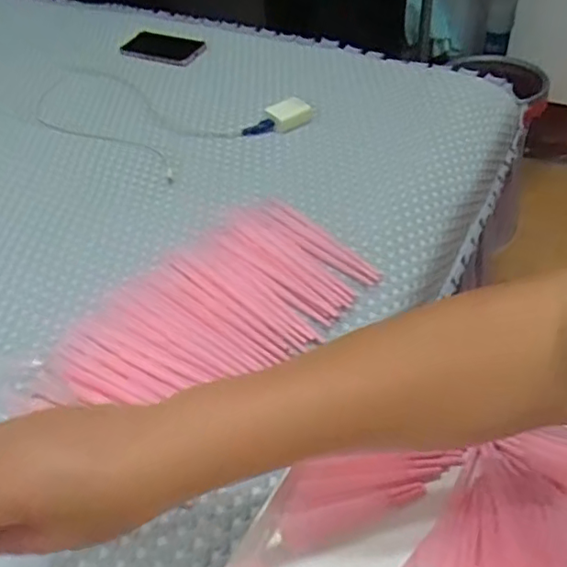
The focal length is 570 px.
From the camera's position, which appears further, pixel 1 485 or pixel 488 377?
pixel 488 377

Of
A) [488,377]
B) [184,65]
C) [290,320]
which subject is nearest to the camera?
[488,377]

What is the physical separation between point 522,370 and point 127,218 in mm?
540

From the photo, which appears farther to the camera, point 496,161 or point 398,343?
point 496,161

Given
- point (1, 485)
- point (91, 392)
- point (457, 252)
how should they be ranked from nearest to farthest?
point (1, 485) → point (91, 392) → point (457, 252)

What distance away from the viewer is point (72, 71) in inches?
39.00

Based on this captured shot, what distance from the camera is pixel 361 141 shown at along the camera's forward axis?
2.587ft

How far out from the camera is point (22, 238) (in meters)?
0.693

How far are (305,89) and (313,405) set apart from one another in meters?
0.704

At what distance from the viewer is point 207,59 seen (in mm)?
1000

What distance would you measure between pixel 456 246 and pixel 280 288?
0.840 feet

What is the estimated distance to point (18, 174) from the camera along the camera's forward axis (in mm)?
788

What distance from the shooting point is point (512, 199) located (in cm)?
142.6

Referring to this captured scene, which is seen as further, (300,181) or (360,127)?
(360,127)

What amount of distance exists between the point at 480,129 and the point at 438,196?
0.177 m

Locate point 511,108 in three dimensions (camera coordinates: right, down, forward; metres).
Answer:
(0.357, -0.273, 0.896)

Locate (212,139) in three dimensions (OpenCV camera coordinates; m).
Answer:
(-0.102, -0.205, 0.819)

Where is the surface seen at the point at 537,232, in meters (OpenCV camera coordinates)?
(0.622, -0.125, 1.406)

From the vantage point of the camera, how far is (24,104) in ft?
3.017

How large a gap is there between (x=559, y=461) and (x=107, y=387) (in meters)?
0.364

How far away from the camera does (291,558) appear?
15.53 inches

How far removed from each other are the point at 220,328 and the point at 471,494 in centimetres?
26.4

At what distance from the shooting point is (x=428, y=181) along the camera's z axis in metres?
0.732
